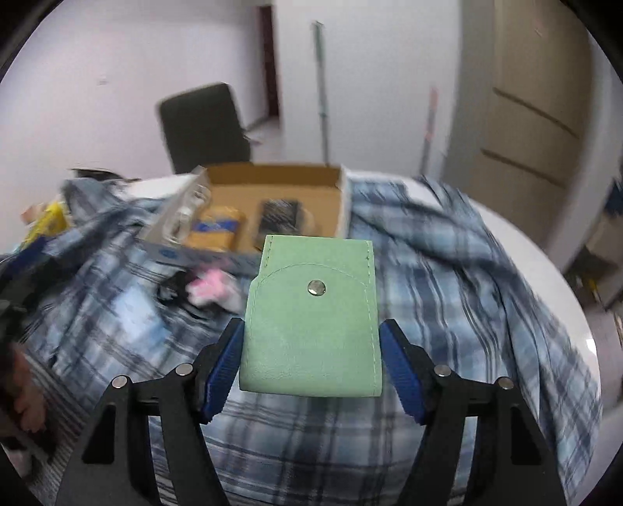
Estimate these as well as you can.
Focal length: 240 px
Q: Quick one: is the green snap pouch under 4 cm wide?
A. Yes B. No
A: B
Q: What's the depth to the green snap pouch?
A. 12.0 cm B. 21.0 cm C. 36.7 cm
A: A
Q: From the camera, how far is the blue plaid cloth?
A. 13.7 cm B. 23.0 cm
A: B
